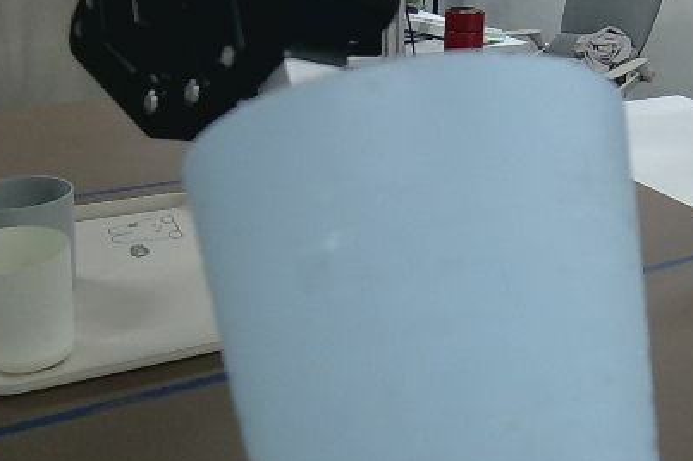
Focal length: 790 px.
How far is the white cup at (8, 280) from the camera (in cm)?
55.2
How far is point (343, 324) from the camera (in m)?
0.115
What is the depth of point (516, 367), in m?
0.115
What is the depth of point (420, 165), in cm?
11.2
